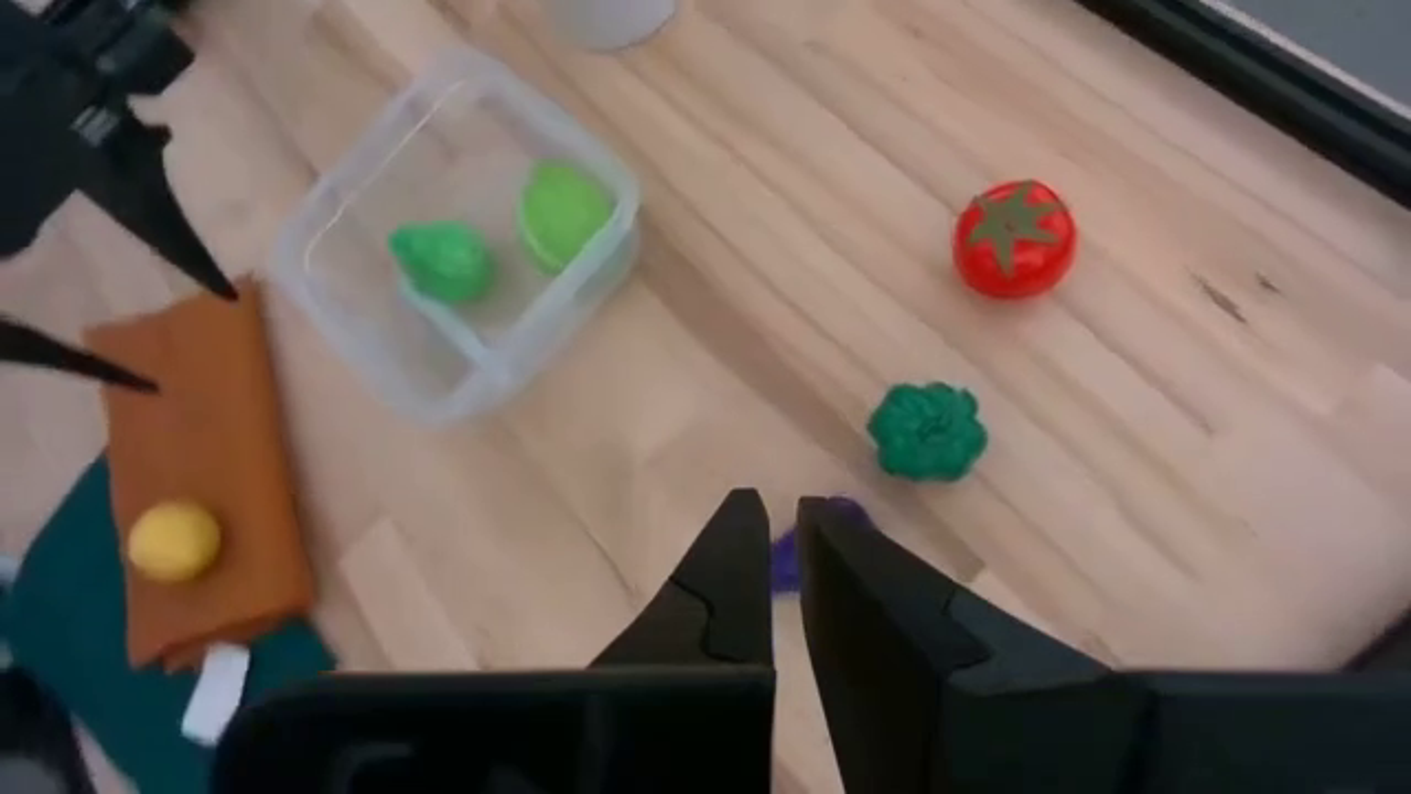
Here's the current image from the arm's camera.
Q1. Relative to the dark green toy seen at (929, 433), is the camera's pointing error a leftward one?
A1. yes

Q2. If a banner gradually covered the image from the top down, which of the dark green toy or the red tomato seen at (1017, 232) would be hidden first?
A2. the red tomato

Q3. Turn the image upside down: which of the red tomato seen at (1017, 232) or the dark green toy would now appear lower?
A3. the red tomato

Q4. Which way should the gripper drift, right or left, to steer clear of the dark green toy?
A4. left

